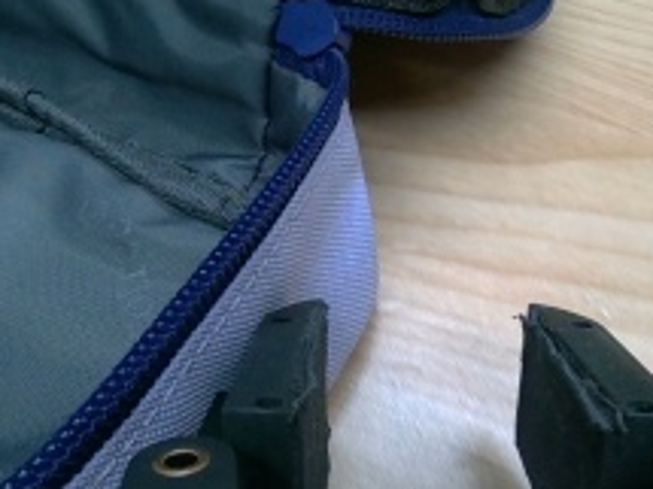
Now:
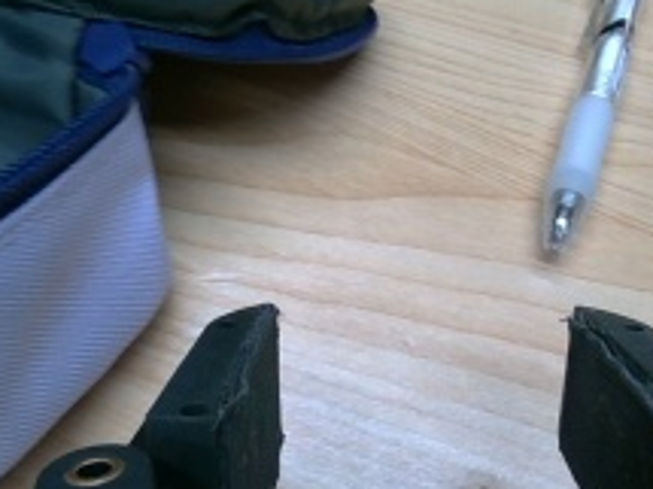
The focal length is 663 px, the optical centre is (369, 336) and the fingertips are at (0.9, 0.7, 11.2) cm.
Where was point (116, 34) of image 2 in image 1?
[318, 13]
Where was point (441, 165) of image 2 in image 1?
[609, 124]
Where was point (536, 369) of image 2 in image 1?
out of view
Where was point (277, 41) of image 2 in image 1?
[479, 14]
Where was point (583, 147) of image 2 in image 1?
out of view
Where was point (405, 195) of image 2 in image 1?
[577, 158]
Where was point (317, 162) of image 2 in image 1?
[481, 125]
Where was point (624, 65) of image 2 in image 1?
out of view
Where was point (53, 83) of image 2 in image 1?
[246, 66]
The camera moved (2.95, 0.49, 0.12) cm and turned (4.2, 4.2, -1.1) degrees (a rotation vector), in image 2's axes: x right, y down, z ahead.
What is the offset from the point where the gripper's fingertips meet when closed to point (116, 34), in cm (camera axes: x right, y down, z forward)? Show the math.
Same point in image 1: (318, 13)
Lens distortion: small
Without the rotation = (318, 13) rotated by (-4.2, -4.2, 1.1) degrees = (277, 68)
Disparity in x = 277 - 116 = 161 px
Pixels from centre = 277 - 369 = -92 px
Depth = (focal length * move right - pixels from centre * move ahead) / disparity = (663 * 2.95 - (-92) * 0.12) / 161 = (1955.85 - (-11.04)) / 161 = 1966.89 / 161 = 12.2 cm
Right of the camera = (x - centre x) * depth / focal length = (116 - 369) * 12.2 / 663 = -4.7 cm
Down from the camera = (y - centre y) * depth / focal length = (34 - 336) * 12.2 / 663 = -5.6 cm
From the fingertips = (right, down, depth) - fingertips = (-4.7, -5.6, 12.2) - (0.9, 0.7, 11.2) = (-5.6, -6.3, 1.0) cm
Between the fingers? no
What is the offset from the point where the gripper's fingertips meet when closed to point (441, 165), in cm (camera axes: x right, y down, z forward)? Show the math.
Same point in image 1: (609, 124)
Lens distortion: small
Without the rotation = (609, 124) rotated by (-4.2, -4.2, 1.1) degrees = (555, 185)
Disparity in x = 555 - 441 = 114 px
Pixels from centre = 555 - 369 = 186 px
Depth = (focal length * move right - pixels from centre * move ahead) / disparity = (663 * 2.95 - 186 * 0.12) / 114 = (1955.85 - 22.32) / 114 = 1933.53 / 114 = 17.0 cm
Right of the camera = (x - centre x) * depth / focal length = (441 - 369) * 17.0 / 663 = 1.8 cm
Down from the camera = (y - centre y) * depth / focal length = (165 - 336) * 17.0 / 663 = -4.4 cm
From the fingertips = (right, down, depth) - fingertips = (1.8, -4.4, 17.0) - (0.9, 0.7, 11.2) = (0.9, -5.1, 5.8) cm
Between the fingers? no
